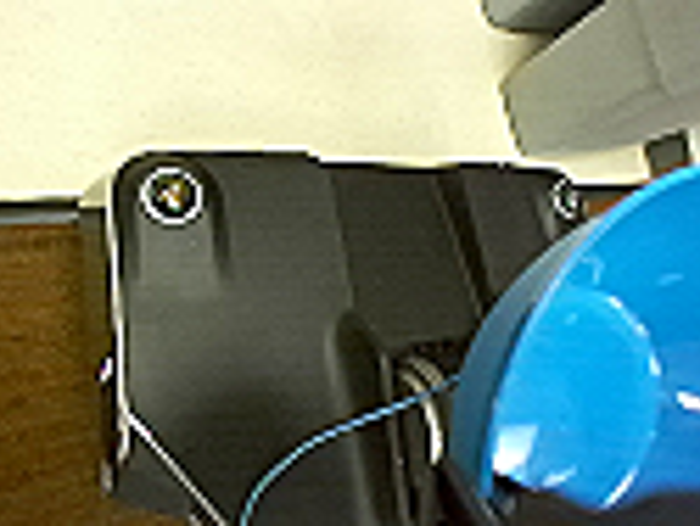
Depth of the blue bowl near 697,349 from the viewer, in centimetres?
19.5 cm
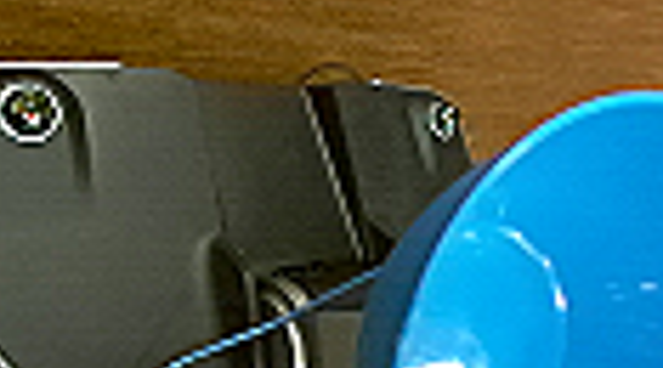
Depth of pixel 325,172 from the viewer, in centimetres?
66.2 cm
